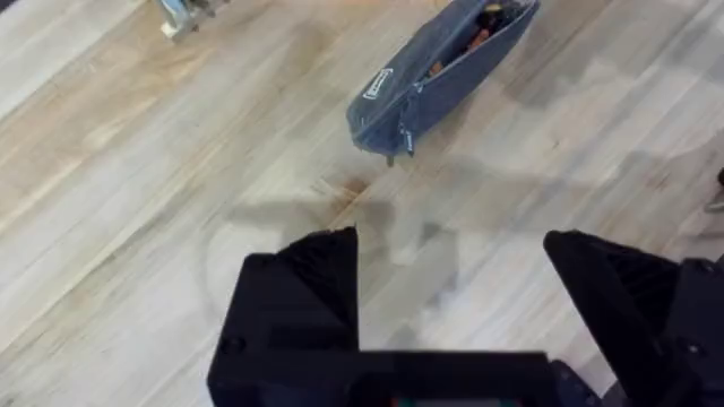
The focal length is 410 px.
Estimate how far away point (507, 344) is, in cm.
46.2
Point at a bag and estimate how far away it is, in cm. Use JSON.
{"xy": [415, 91], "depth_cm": 37.5}
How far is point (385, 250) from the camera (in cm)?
45.8
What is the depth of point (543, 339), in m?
0.466
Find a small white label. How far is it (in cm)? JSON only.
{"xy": [370, 95], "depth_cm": 42.7}
